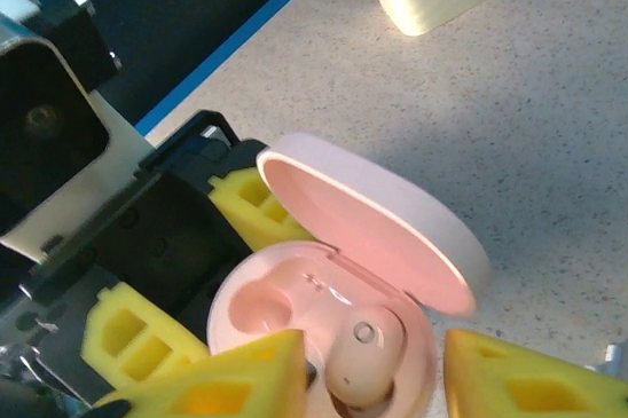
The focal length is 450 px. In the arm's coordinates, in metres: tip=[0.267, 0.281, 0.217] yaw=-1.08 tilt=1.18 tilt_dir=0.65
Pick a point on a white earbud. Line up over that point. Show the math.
White earbud: at (362, 362)
Going straight down, the gripper lands at: (378, 356)
Gap right in the picture ≈ -0.003 m
Gap up in the picture ≈ -0.001 m
Picture right, in the arm's axes = (cos(yaw), sin(yaw)) = (cos(-1.08), sin(-1.08)) = (0.471, -0.882)
Picture up, in the arm's axes = (-sin(yaw), cos(yaw)) = (0.882, 0.471)
Move = gap right × picture right + gap up × picture up = -0.003 × (0.471, -0.882) + (-0.001) × (0.882, 0.471) = (-0.002, 0.002) m
New position = tip + move = (0.267, 0.281) + (-0.002, 0.002) = (0.265, 0.283) m
Distance to move = √((-0.002)² + 0.002²) = 0.003 m
Lined up before moving (within 0.02 m)? 0.003 < 0.02, so yes
